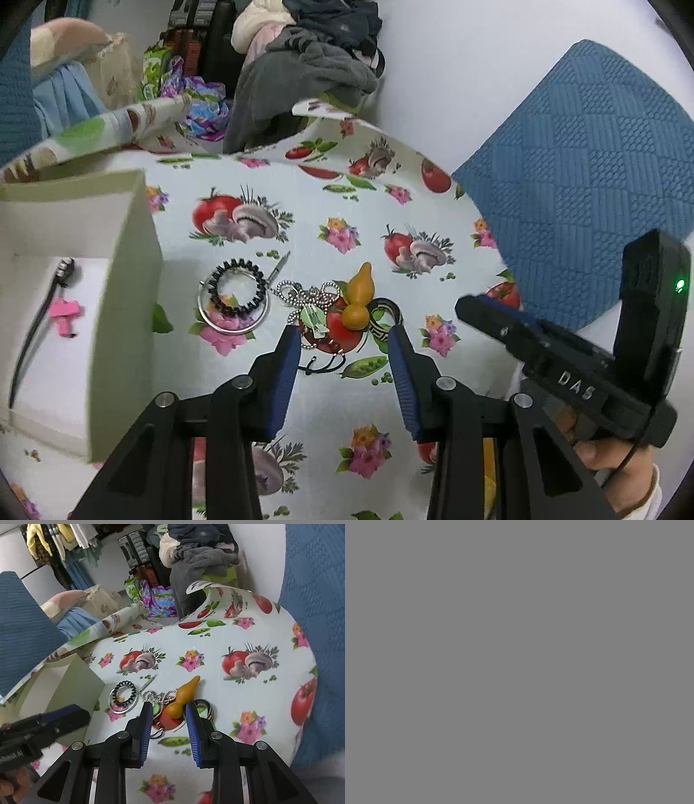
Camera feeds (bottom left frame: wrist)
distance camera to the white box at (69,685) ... 0.240 meters
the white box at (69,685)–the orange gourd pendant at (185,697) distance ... 0.215 meters
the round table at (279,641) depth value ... 0.236 meters
